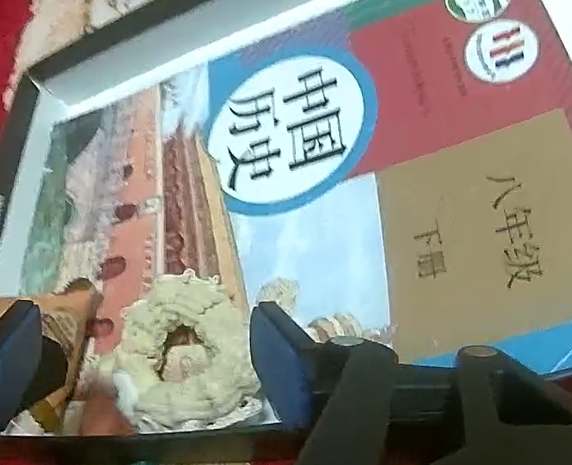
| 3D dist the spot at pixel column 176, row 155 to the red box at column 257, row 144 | No red box in this image |
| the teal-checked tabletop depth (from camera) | No teal-checked tabletop visible |
